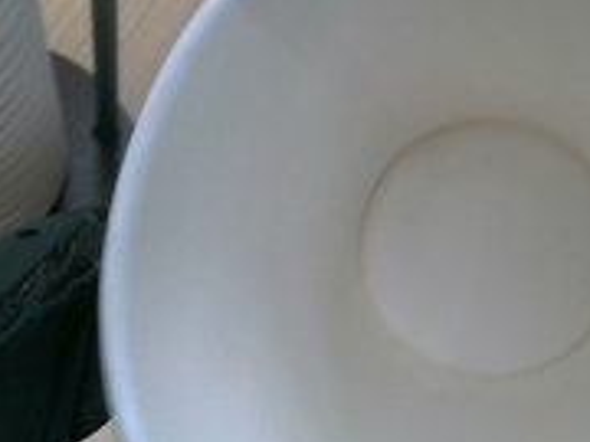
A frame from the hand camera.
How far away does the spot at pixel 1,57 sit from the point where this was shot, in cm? 15.9cm
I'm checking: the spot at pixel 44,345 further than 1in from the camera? yep
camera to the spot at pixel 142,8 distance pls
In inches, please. 10.8in
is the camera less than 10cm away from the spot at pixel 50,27 nope
